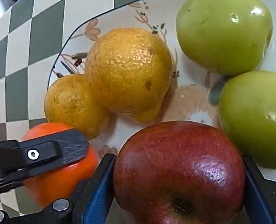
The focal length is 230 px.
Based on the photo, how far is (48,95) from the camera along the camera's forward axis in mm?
175

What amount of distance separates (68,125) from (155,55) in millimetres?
83

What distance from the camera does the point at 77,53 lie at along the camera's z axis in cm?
22.1

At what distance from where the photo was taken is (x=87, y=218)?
73 millimetres

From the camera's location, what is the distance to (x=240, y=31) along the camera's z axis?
0.360 ft

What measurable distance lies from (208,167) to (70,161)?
0.257 feet

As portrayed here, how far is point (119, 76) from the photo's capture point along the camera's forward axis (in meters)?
0.14

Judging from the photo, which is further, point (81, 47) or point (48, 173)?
point (81, 47)

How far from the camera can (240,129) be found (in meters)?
0.11

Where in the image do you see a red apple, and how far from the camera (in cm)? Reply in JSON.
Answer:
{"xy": [178, 186], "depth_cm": 8.1}

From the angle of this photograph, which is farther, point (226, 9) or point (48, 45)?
point (48, 45)

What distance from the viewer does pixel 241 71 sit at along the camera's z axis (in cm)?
12.3

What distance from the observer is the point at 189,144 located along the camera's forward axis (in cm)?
8.9

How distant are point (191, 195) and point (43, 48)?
0.902 ft

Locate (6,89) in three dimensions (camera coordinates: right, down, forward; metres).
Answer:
(-0.219, -0.033, 0.341)

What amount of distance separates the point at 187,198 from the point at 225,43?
8.3cm

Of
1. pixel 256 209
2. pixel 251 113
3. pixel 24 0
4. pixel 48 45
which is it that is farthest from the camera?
pixel 24 0

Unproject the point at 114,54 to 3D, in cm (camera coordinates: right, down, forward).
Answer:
(-1.5, -3.5, 14.0)
